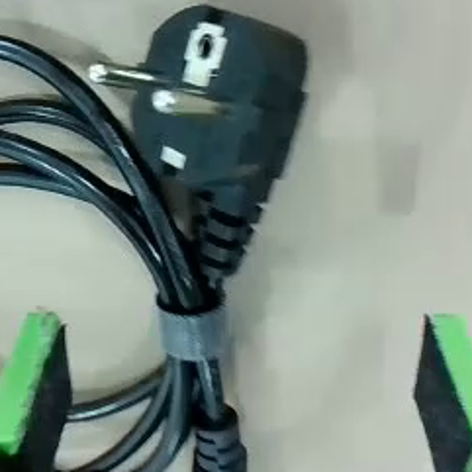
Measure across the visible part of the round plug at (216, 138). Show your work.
Physical size ≈ 3.5 cm
Edge pixels: (159, 173), (302, 88)
Size in pixels = √((302 − 159)² + (173 − 88)²) = 166 px
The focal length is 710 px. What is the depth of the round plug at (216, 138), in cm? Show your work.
Distance = focal length × physical size / size in pixels = 710 × 3.5 / 166 = 15.0 cm
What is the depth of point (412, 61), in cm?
15.9
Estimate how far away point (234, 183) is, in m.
0.149
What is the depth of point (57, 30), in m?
0.170
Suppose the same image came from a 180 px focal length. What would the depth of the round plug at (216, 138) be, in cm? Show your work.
Distance = focal length × physical size / size in pixels = 180 × 3.5 / 166 = 3.8 cm
